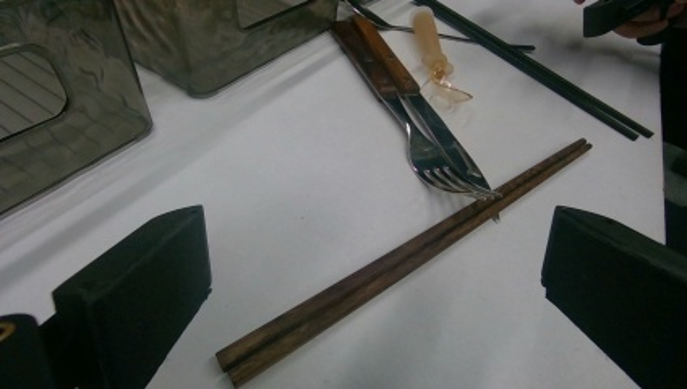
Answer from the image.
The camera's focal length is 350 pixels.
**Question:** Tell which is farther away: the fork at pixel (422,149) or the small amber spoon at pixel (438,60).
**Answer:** the small amber spoon

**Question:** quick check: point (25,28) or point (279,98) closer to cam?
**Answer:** point (25,28)

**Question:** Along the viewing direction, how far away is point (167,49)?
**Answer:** about 198 millimeters

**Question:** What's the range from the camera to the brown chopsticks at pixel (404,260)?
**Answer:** about 160 millimeters

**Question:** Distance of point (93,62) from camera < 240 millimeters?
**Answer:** yes

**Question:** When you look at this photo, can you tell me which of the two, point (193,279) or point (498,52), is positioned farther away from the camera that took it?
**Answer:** point (498,52)

